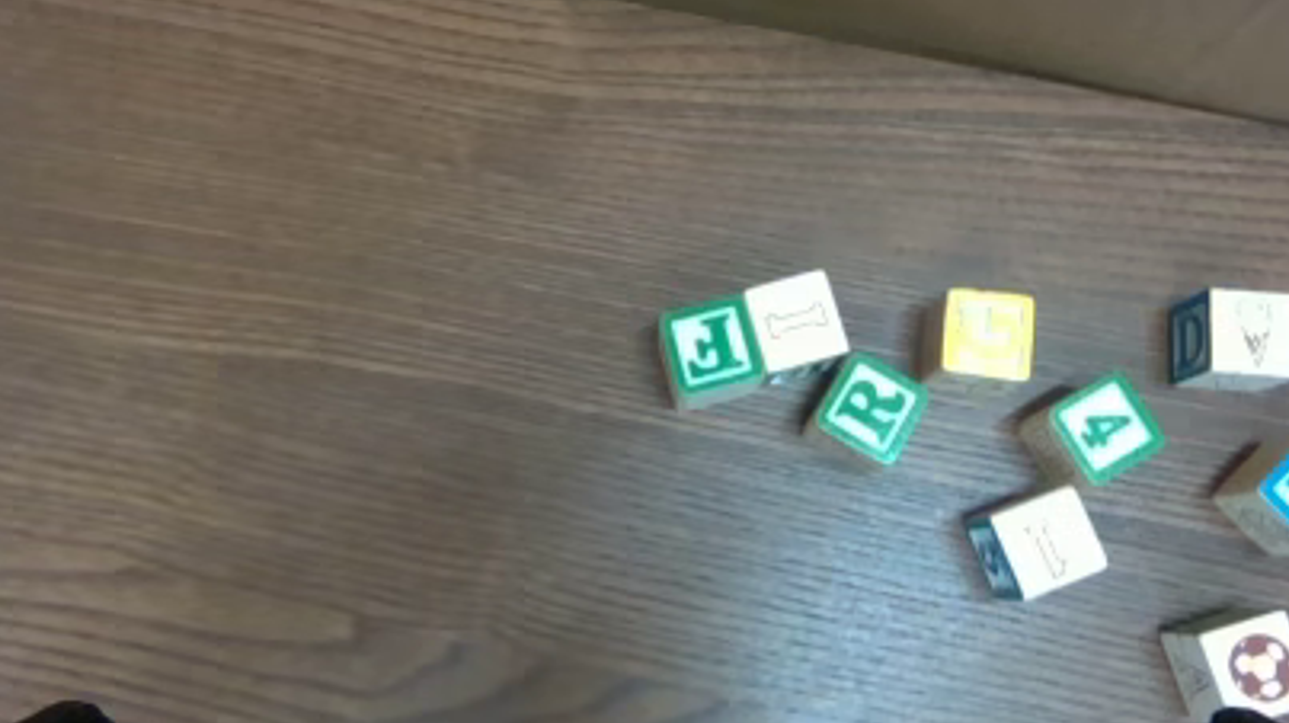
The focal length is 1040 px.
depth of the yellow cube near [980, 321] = 0.36 m
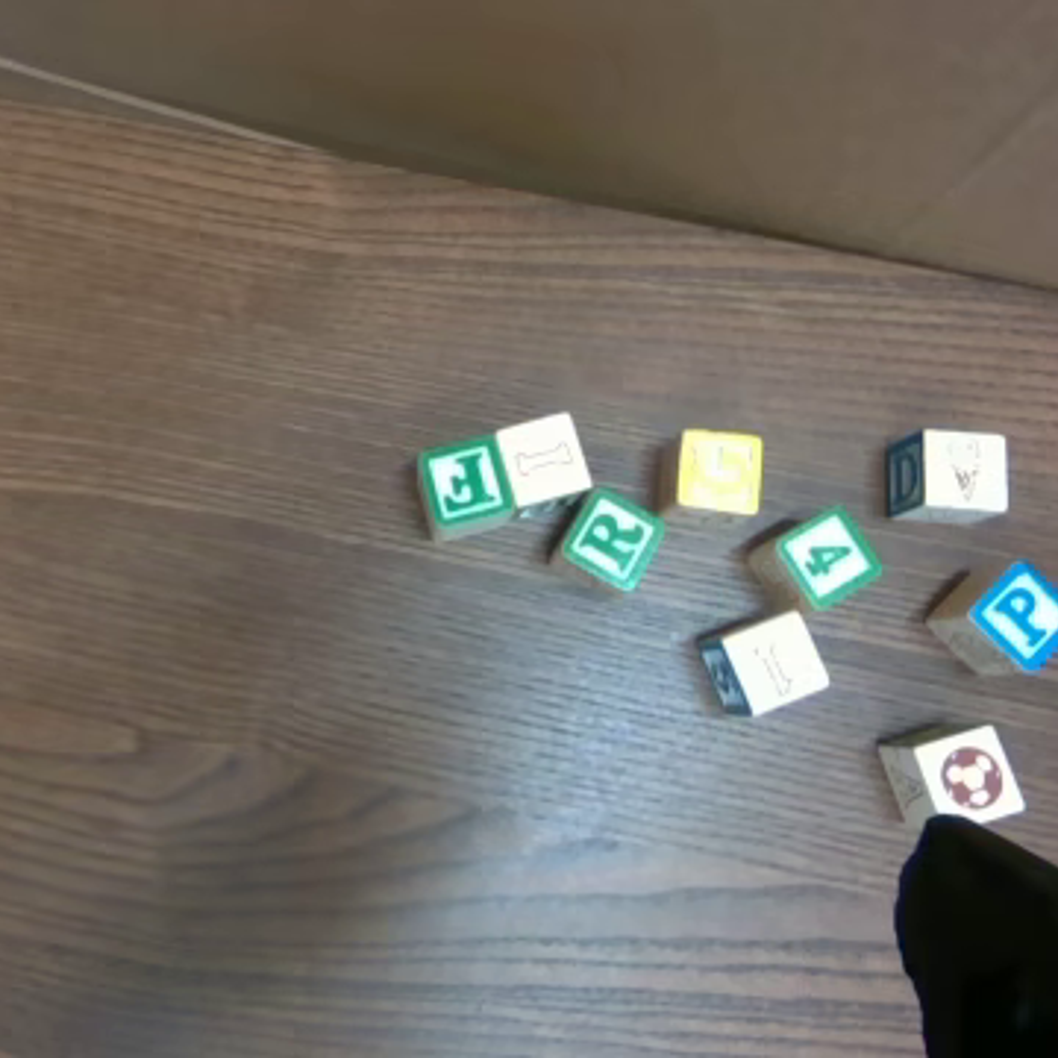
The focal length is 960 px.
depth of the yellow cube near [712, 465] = 0.36 m
